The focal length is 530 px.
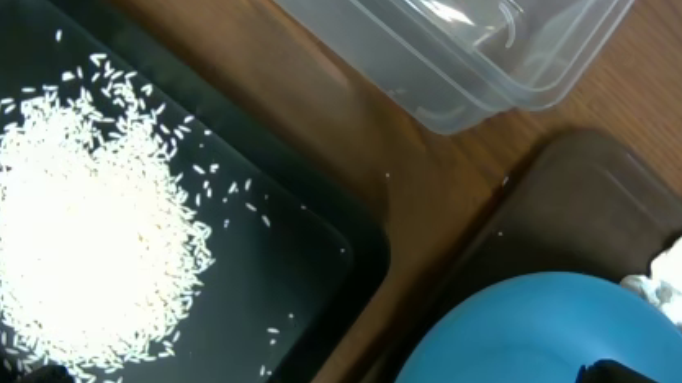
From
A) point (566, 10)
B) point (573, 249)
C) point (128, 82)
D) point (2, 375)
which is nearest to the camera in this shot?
point (2, 375)

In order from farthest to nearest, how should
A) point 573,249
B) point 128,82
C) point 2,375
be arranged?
1. point 573,249
2. point 128,82
3. point 2,375

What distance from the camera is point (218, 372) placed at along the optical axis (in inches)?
10.97

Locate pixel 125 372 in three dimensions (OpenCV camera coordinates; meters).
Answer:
(-0.112, 0.093, 0.268)

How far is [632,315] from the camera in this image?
0.298 metres

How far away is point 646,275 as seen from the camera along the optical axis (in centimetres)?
34.6

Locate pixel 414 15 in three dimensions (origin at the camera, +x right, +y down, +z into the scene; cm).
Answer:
(3.3, -7.9, 24.0)

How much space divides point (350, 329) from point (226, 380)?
73 millimetres

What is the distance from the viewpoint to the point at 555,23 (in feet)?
1.053

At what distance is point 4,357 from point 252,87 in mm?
193

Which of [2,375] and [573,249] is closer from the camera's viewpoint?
[2,375]

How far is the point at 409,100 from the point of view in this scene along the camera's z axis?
31.3cm

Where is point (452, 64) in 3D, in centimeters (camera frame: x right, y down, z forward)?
(5.2, -6.0, 25.3)

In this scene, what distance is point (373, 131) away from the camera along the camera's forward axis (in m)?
0.325

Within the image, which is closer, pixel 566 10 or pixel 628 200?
pixel 566 10

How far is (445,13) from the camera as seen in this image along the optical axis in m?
0.349

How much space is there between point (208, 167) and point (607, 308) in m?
0.238

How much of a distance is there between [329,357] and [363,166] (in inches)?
4.42

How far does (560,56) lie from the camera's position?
26.7 centimetres

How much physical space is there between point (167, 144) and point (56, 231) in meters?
0.073

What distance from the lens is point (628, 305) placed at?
29.5 cm

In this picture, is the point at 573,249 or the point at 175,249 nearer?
the point at 175,249

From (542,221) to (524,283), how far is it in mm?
61
